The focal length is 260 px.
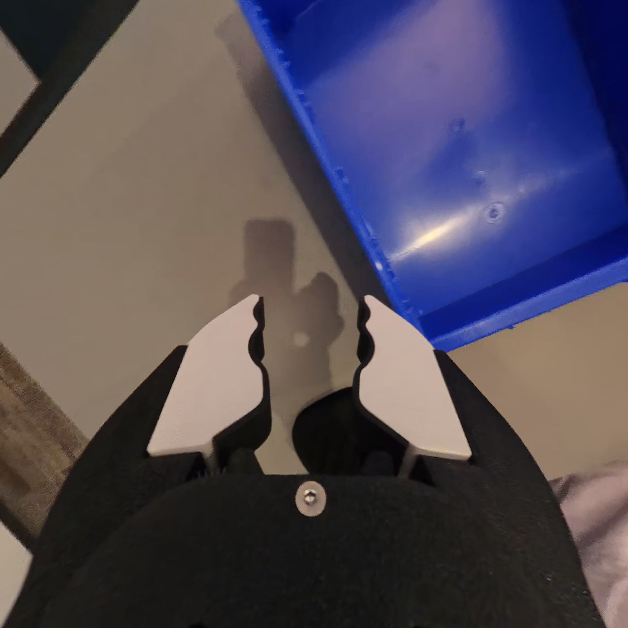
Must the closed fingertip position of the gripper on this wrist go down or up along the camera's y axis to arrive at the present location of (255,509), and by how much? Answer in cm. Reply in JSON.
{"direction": "down", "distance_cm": 4.3}

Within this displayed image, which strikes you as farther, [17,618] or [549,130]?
[549,130]

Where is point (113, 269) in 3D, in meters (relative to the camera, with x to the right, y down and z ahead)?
(-0.217, -0.048, 0.286)

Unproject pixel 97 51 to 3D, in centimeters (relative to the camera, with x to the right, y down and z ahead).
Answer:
(-19.0, -23.2, 23.2)

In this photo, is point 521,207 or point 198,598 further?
point 521,207

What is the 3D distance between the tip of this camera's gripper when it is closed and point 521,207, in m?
0.202

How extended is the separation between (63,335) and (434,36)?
18.62 inches

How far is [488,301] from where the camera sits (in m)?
0.213

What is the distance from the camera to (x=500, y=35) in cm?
19.0

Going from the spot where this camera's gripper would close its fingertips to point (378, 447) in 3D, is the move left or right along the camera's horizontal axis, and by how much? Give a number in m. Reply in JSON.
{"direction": "right", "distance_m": 0.018}

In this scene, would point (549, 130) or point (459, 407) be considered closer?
point (459, 407)

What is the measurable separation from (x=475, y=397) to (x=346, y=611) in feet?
0.194

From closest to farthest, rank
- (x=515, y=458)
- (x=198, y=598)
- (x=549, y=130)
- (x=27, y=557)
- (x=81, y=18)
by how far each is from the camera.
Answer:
(x=198, y=598) → (x=515, y=458) → (x=549, y=130) → (x=81, y=18) → (x=27, y=557)

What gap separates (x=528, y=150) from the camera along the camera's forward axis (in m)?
0.206

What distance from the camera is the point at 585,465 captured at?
0.865 feet

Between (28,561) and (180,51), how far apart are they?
9.140 feet

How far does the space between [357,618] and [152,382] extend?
71mm

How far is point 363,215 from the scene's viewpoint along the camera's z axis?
0.236m

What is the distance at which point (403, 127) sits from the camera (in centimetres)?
21.4

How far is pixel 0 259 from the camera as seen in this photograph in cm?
30.4

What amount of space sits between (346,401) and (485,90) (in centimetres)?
28.7

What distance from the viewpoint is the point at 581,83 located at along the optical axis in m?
0.191

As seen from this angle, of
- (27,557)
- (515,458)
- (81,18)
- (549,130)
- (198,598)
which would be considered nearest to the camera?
(198,598)

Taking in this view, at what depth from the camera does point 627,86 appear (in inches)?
6.97

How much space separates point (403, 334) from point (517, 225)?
0.198 meters

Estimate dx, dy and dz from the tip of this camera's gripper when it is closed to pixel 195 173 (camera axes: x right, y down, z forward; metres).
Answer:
(-0.110, -0.124, 0.103)

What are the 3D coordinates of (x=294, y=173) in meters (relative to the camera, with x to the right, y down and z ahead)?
(-0.017, -0.126, 0.235)
